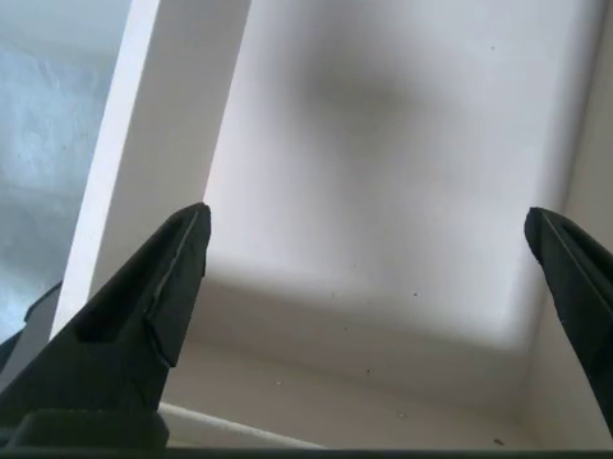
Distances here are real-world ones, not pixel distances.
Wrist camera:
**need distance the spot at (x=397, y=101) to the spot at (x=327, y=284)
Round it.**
Approximately 7 in.

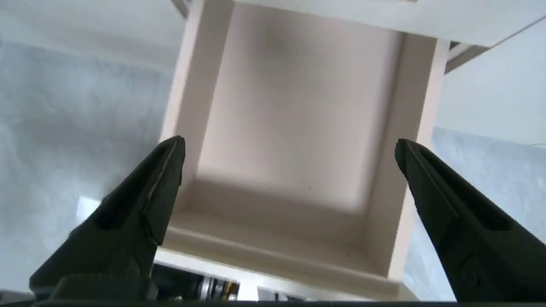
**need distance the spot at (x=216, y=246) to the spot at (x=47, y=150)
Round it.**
Approximately 35 in.

